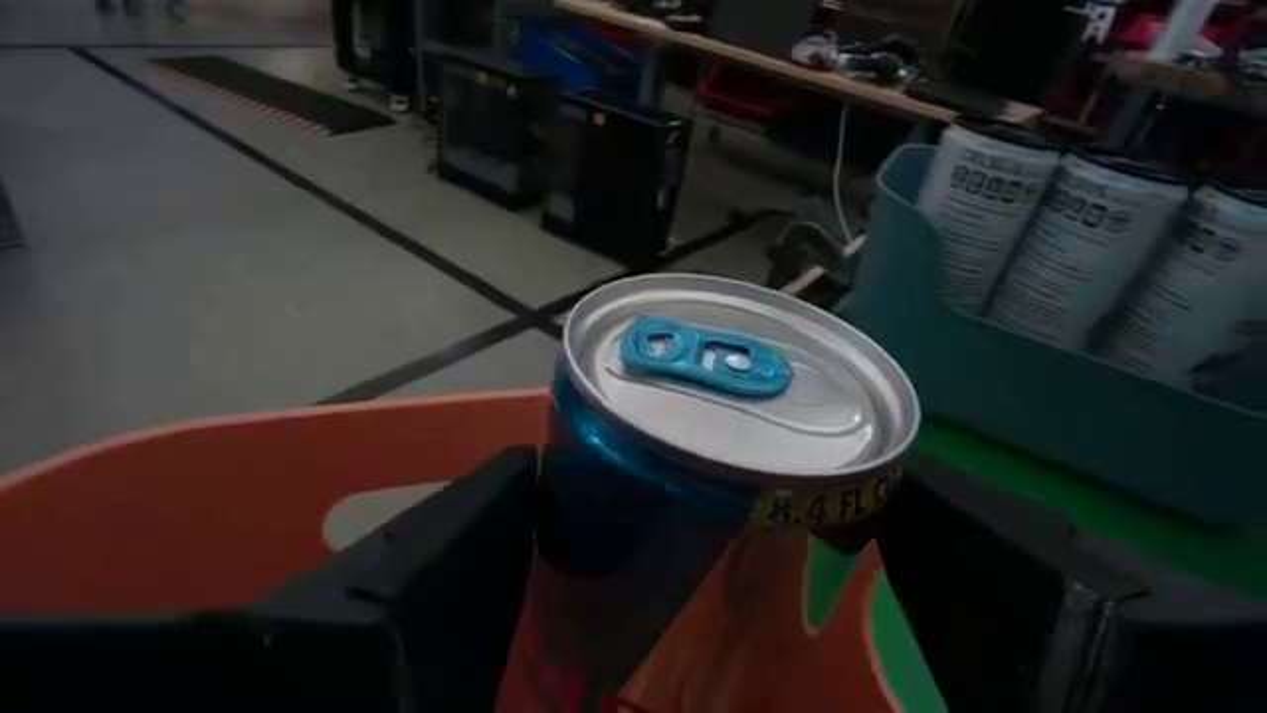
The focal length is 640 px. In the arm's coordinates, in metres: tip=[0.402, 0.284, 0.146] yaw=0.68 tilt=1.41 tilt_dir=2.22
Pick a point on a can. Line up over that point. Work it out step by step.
Can: pixel (717, 428)
Going straight down, the gripper lands at: (697, 473)
Offset right in the image ~ -0.003 m
Offset up in the image ~ -0.017 m (measured in the arm's xy plane; from this camera angle, the point appears above the landing spot)
Image right, in the arm's axes = (cos(yaw), sin(yaw)) = (cos(0.68), sin(0.68)) = (0.778, 0.629)
Image up, in the arm's axes = (-sin(yaw), cos(yaw)) = (-0.629, 0.778)
Move = offset right * image right + offset up * image up = -0.003 * (0.778, 0.629) + (-0.017) * (-0.629, 0.778) = (0.008, -0.015) m
New position = tip + move = (0.402, 0.284) + (0.008, -0.015) = (0.410, 0.269) m
Length of the move = sqrt(0.008**2 + (-0.015)**2) = 0.017 m
Lined up already (within 0.02 m)? 0.017 < 0.02, so yes
